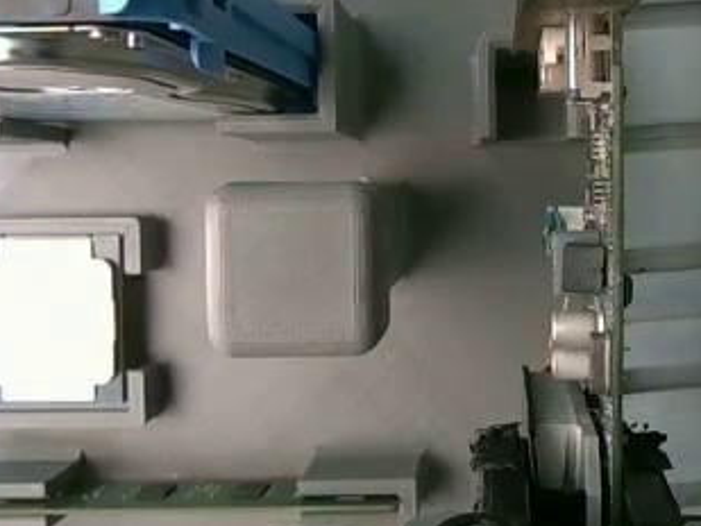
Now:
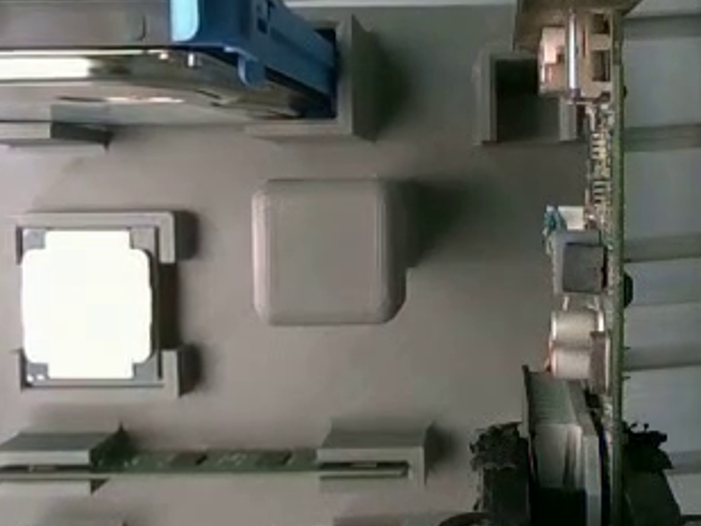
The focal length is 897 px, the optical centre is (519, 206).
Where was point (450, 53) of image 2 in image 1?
[445, 42]
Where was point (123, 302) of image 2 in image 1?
[84, 317]
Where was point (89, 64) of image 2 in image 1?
[10, 44]
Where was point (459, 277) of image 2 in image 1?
[455, 289]
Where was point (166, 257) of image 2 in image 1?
[132, 267]
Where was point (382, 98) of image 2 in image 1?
[370, 92]
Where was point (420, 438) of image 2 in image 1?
[412, 469]
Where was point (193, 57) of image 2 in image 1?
[134, 37]
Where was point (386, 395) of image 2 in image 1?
[375, 419]
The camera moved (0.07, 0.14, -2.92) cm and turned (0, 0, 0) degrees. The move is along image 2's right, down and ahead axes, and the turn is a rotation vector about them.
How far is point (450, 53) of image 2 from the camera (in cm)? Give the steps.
Same point in image 1: (445, 42)
Lens distortion: small
With the camera's turn undone = (445, 42) rotated by (0, 0, 0) degrees = (445, 42)
Shift in y = 42 - 53 = -11 px
Pixels from centre = 42 - 206 = -164 px
Depth = (focal length × move down - pixels from centre × move ahead) / shift = (897 × 0.14 - (-164) × (-2.92)) / (-11) = (125.58 - 478.88) / (-11) = -353.3 / (-11) = 32.1 cm
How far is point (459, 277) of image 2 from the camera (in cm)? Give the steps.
Same point in image 1: (455, 289)
Lens distortion: small
With the camera's turn undone = (455, 289) rotated by (0, 0, 0) degrees = (455, 289)
Shift in y = 289 - 277 = 12 px
Pixels from centre = 289 - 206 = 83 px
Depth = (focal length × move down - pixels from centre × move ahead) / shift = (897 × 0.14 - 83 × (-2.92)) / 12 = (125.58 - (-242.36)) / 12 = 367.94 / 12 = 30.7 cm
